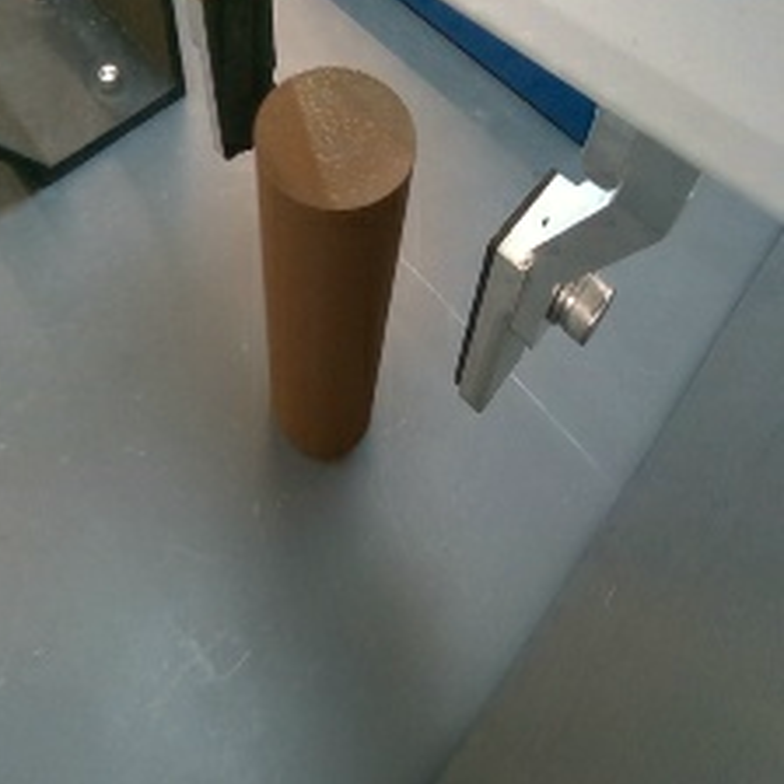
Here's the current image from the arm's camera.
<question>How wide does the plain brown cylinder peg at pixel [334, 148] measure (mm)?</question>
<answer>Probably around 35 mm.</answer>
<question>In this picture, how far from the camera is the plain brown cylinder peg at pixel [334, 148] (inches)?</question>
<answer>Roughly 5.2 in.</answer>
